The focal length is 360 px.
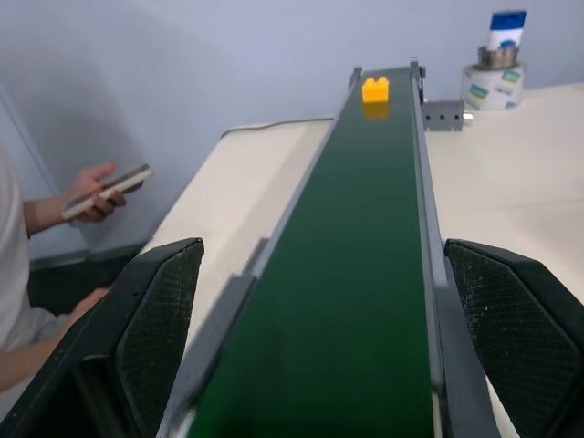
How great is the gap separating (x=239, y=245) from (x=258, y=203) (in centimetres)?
8.5

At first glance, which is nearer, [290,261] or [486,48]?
[290,261]

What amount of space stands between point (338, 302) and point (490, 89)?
54.6 cm

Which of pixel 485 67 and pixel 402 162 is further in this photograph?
pixel 485 67

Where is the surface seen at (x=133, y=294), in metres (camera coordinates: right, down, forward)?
(-0.030, 0.014, 0.068)

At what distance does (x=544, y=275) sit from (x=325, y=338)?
74 mm

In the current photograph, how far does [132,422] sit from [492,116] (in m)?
0.607

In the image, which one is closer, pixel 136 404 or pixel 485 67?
pixel 136 404

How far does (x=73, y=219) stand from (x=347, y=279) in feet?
2.421

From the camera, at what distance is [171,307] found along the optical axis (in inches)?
3.13

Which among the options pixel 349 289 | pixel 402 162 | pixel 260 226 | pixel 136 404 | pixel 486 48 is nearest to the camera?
pixel 136 404

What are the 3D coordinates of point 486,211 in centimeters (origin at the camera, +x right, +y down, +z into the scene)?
(18.2, -0.8, 33.5)

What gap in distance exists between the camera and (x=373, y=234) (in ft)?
0.587

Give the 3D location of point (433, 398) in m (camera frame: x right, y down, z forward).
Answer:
(0.038, 0.048, 0.096)

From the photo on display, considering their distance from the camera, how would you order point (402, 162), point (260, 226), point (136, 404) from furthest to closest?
1. point (260, 226)
2. point (402, 162)
3. point (136, 404)

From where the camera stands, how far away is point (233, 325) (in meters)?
0.140

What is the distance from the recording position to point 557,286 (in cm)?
6.9

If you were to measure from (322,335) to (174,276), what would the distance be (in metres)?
0.066

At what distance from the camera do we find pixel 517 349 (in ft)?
0.235

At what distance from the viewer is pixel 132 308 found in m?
0.064

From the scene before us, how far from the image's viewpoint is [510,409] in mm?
75

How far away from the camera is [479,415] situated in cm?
9.0

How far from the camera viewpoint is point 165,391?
7.5cm
